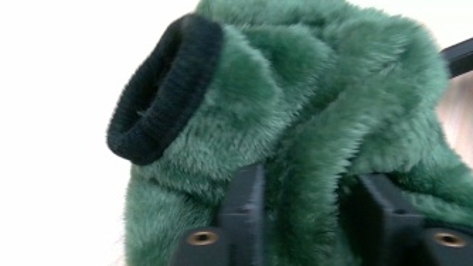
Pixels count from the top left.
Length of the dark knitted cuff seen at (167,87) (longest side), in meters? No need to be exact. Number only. 0.05
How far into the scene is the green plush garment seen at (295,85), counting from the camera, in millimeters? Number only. 104
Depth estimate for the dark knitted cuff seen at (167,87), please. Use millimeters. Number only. 91
